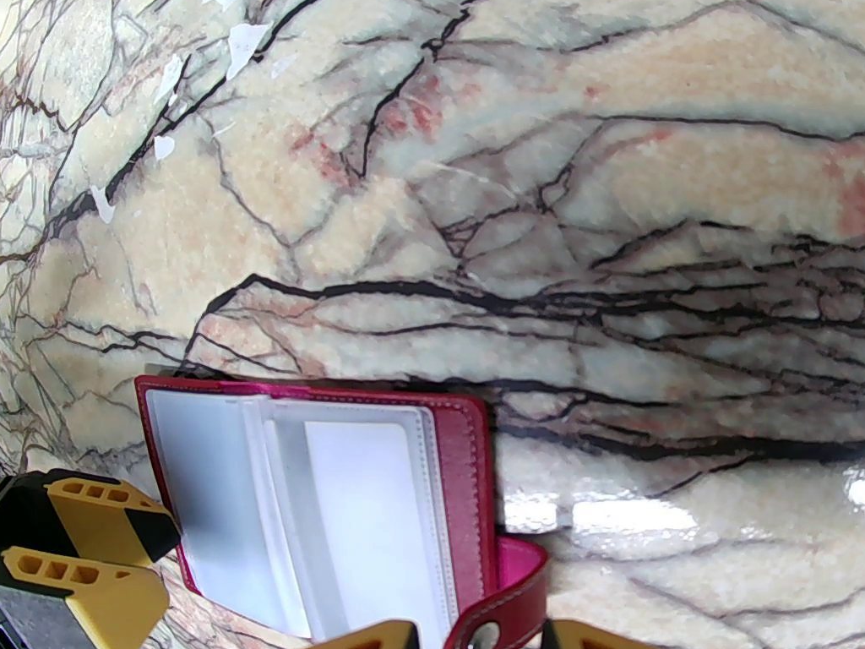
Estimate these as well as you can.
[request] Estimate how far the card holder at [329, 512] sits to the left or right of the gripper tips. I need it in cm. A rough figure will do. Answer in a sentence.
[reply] Measured left/right from the fingertips, the card holder at [329, 512] sits 5 cm to the left.
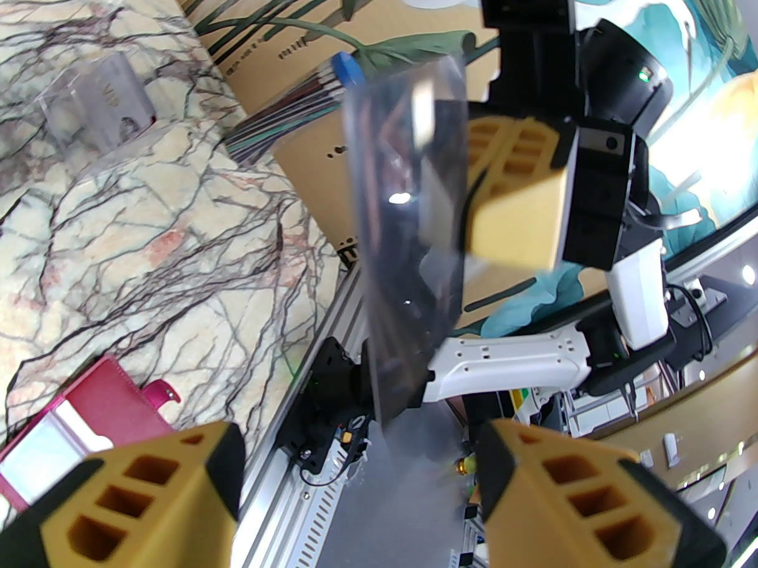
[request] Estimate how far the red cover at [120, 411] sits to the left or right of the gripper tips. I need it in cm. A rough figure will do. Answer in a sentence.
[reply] Measured left/right from the fingertips, the red cover at [120, 411] sits 18 cm to the left.
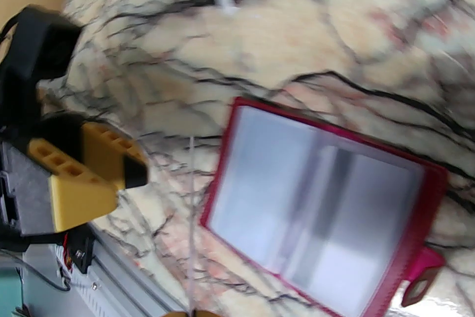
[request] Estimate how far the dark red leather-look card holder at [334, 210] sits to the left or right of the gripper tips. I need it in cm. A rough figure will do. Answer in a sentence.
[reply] Measured left/right from the fingertips, the dark red leather-look card holder at [334, 210] sits 8 cm to the right.
